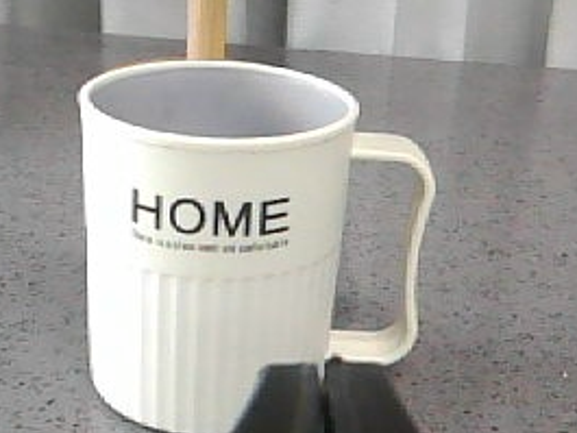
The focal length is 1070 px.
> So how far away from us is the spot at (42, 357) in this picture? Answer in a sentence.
The spot at (42, 357) sits about 367 mm away.
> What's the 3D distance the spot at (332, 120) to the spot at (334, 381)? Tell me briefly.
About 233 mm, straight-line.
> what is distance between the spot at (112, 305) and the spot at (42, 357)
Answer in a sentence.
I'd say 61 mm.
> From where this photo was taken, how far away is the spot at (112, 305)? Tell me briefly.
Depth: 319 mm.
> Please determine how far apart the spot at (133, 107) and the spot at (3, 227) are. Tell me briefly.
139 mm
